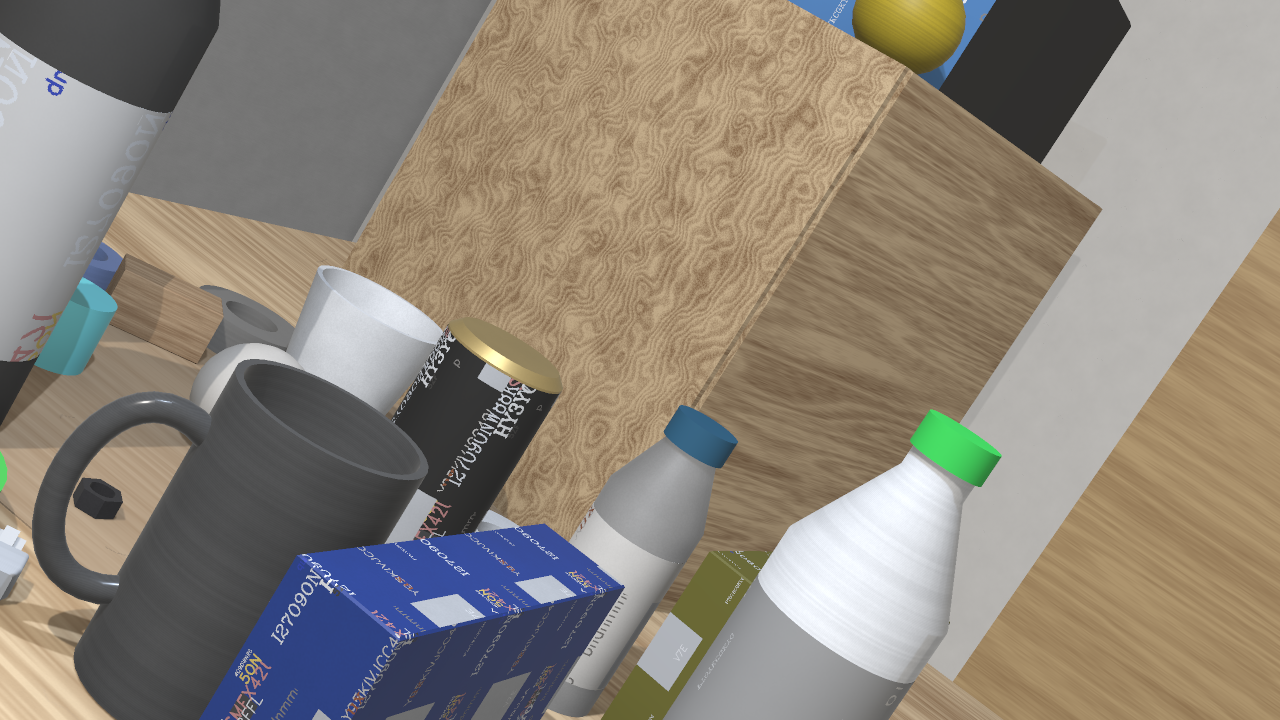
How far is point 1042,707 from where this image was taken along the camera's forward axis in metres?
2.18

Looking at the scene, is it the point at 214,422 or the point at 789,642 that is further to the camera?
the point at 789,642

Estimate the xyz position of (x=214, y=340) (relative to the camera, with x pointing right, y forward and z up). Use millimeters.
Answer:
(-230, 897, 11)

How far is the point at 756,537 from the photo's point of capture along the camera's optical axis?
0.95m

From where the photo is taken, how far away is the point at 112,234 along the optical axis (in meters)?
0.99

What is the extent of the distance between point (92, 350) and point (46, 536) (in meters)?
0.26

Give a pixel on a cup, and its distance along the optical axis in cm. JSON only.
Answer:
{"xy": [360, 338], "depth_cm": 83.4}

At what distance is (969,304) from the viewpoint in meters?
0.95

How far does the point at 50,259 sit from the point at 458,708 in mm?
230

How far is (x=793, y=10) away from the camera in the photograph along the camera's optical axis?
2.882ft

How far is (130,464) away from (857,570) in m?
0.32

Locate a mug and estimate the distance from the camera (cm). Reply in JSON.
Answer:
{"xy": [221, 527], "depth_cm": 51.2}

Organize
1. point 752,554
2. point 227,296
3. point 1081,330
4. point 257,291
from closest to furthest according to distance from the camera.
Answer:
point 752,554 → point 227,296 → point 257,291 → point 1081,330

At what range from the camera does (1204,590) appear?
2109mm

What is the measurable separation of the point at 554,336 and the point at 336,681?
47.8 centimetres

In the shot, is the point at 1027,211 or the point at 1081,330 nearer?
the point at 1027,211

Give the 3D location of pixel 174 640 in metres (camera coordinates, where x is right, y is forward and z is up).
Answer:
(-0.146, 0.519, -0.088)

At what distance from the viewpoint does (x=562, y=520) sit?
895mm

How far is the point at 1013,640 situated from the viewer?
2.20m
